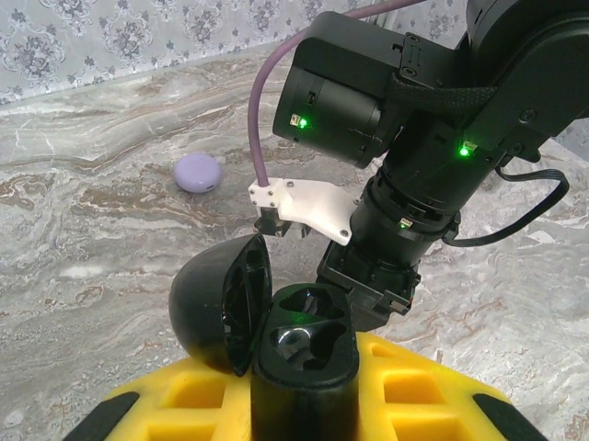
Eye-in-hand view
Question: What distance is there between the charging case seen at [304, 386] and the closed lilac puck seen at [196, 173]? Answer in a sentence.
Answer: I'd say 35.1 centimetres.

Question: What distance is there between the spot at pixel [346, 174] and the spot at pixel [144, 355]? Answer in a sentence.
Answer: I'd say 29.6 centimetres.

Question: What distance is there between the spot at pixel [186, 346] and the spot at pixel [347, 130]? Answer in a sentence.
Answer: I'd say 15.1 centimetres.

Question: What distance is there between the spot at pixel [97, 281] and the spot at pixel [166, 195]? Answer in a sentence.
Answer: I'd say 11.2 centimetres.

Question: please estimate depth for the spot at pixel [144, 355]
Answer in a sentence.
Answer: It's roughly 28.1 centimetres from the lens.

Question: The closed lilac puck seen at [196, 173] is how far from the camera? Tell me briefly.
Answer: Depth: 38.3 centimetres.

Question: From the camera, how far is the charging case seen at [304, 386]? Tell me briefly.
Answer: Roughly 5.9 centimetres.

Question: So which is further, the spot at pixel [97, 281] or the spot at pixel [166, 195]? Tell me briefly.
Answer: Probably the spot at pixel [166, 195].

